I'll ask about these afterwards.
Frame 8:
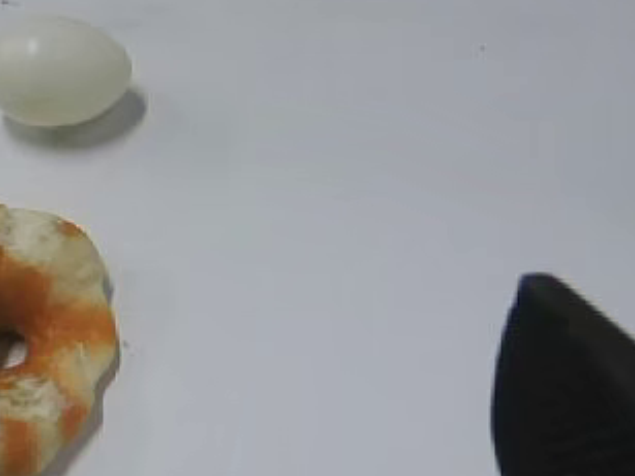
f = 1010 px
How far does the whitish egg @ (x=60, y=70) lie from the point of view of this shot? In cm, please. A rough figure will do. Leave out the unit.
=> 38
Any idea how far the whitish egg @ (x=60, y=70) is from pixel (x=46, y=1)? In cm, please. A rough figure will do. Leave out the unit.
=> 9
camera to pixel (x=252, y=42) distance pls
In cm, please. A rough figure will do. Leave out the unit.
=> 45
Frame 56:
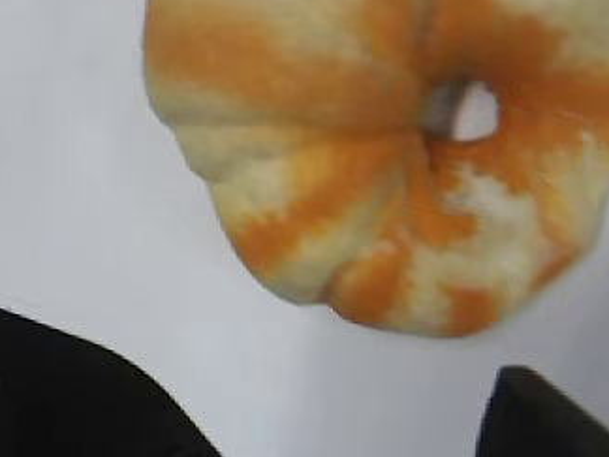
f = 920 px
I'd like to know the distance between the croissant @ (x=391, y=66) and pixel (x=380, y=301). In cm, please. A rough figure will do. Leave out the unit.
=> 5
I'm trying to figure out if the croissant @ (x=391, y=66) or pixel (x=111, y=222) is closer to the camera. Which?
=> croissant @ (x=391, y=66)
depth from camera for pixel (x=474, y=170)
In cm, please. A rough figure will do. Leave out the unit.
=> 19
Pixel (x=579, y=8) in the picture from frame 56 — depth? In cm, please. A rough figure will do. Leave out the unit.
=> 16
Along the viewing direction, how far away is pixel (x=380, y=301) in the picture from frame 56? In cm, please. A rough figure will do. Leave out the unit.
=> 18
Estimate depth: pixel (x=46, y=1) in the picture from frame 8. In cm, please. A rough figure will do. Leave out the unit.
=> 46
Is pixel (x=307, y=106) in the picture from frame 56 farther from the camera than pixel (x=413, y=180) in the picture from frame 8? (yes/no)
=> no
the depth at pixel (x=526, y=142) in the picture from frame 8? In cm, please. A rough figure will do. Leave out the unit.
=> 43
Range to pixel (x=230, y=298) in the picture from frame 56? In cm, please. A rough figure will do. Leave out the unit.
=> 22
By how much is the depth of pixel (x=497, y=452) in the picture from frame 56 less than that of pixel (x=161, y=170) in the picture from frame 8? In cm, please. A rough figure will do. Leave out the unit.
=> 30
